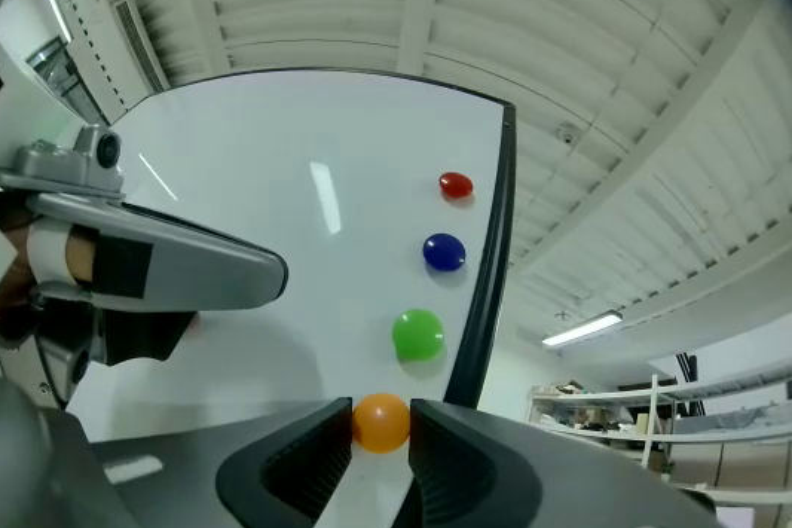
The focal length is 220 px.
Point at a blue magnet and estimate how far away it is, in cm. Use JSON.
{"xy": [445, 252], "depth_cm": 14.1}
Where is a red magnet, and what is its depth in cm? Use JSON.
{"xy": [456, 185], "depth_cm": 16.9}
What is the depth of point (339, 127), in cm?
22.0
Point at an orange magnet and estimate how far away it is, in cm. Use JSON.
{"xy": [381, 421], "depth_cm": 9.9}
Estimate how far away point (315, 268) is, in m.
0.144
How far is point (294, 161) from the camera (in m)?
0.191
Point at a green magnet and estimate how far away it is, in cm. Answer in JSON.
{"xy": [419, 336], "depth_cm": 11.7}
